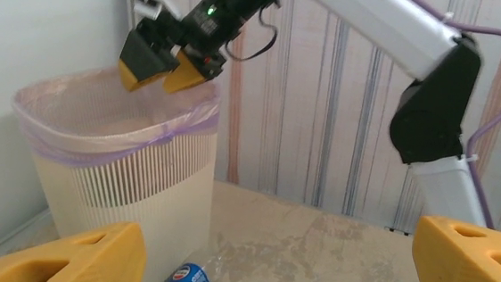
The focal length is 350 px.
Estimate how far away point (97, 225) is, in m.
0.443
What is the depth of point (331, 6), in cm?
35.6
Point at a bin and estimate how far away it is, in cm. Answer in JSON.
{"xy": [120, 155], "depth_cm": 40.0}
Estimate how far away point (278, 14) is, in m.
0.717
